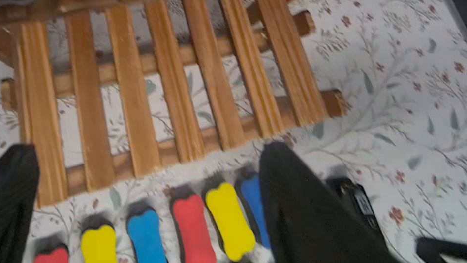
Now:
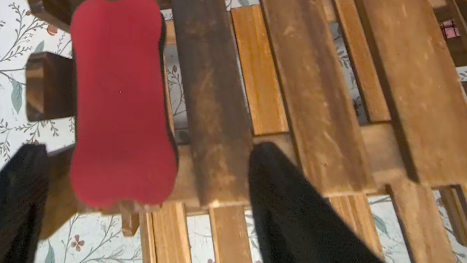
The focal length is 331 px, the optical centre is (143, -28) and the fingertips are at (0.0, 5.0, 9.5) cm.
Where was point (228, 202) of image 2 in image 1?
[71, 6]
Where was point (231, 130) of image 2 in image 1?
out of view
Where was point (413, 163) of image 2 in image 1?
out of view
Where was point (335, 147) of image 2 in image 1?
out of view
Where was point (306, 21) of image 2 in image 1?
out of view
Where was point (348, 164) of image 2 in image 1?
out of view
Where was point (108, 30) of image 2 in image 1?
out of view
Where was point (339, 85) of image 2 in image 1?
out of view
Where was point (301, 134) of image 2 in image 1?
out of view
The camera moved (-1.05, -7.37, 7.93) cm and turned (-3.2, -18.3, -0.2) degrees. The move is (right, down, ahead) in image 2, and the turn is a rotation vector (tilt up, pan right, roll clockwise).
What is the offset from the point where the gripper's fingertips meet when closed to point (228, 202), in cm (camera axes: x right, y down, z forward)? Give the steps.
Match in image 1: (71, 6)
Lens distortion: small
Without the rotation = (71, 6) rotated by (3.2, 18.3, 0.2) degrees = (178, -13)
Shift in y = -13 - 202 = -215 px
Pixels from centre = -13 - (-28) = 15 px
Depth = (focal length * move down - pixels from centre * move ahead) / shift = (331 * (-7.37) - 15 * 7.93) / (-215) = (-2439.47 - 118.95) / (-215) = -2558.42 / (-215) = 11.9 cm
Right of the camera ≈ 3.1 cm
Down from the camera ≈ 7.7 cm
From the fingertips = (right, down, depth) - fingertips = (3.1, 7.7, 11.9) - (0.0, 5.0, 9.5) = (3.1, 2.7, 2.4) cm
Between the fingers? no
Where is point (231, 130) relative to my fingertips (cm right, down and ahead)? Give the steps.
Match in image 1: out of view, so can't triangulate
Depth by eye ≈ 13.0 cm
Right of the camera ≈ 3.5 cm
Down from the camera ≈ 5.8 cm
From the fingertips = (right, down, depth) - fingertips = (3.5, 5.8, 13.0) - (0.0, 5.0, 9.5) = (3.5, 0.8, 3.5) cm
Between the fingers? no
